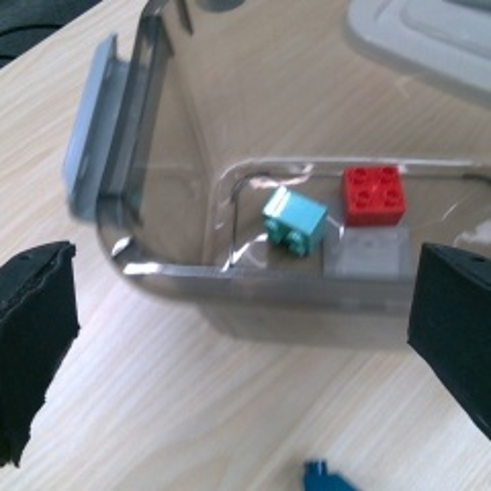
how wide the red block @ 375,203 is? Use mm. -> around 32 mm
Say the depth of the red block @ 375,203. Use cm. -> around 26.1 cm
